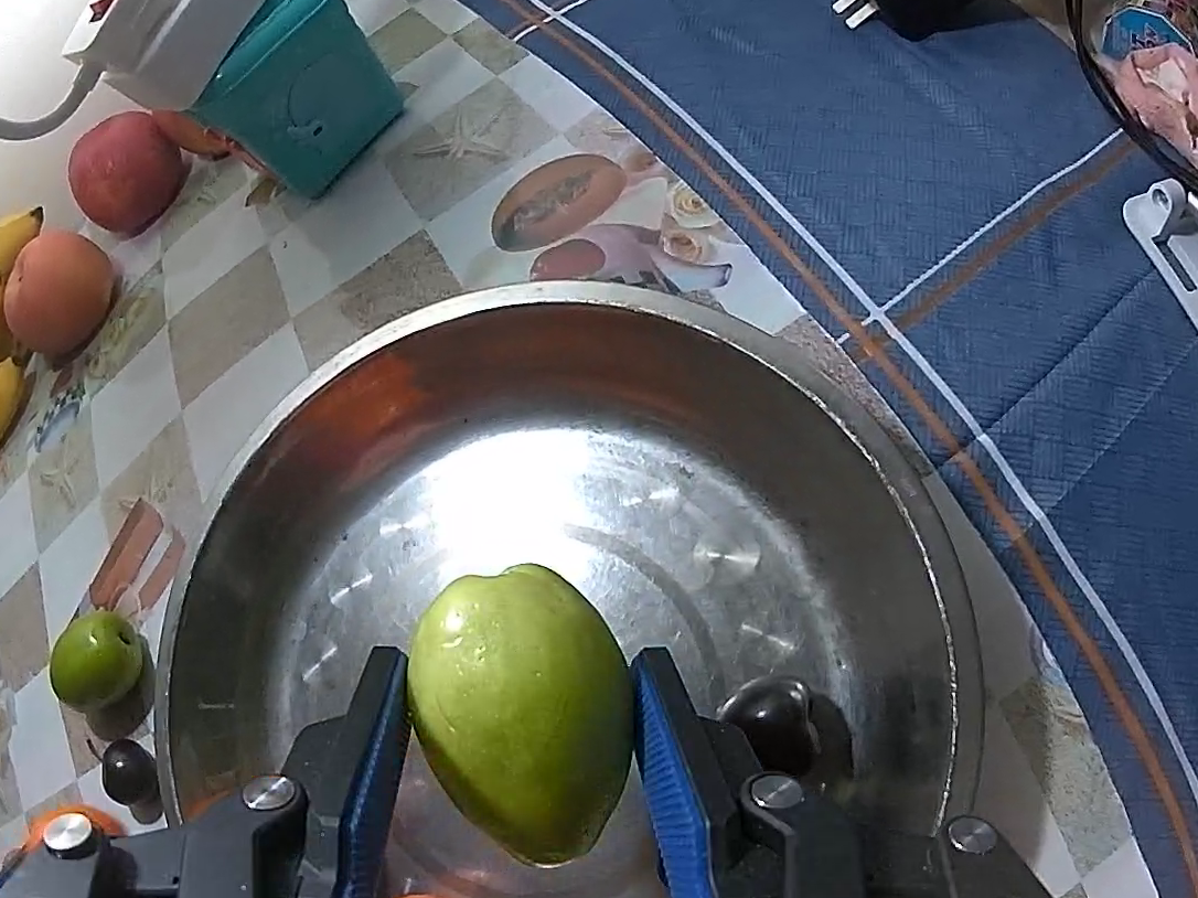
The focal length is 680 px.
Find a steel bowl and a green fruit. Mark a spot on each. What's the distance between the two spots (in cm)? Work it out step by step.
Steel bowl: pixel (635, 444), depth ≈ 19.2 cm
Green fruit: pixel (519, 692), depth ≈ 10.1 cm
Gap across the image ≈ 5.6 cm
Depth gap = 19.2 − 10.1 = 9.1 cm
Straight-line distance = √(gap across the image² + depth gap²) = √(5.6² + 9.1²) = 10.7 cm
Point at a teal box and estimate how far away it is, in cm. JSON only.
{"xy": [305, 95], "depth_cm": 24.1}
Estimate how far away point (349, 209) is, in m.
0.27
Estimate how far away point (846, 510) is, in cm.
14.8
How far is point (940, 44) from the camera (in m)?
0.19
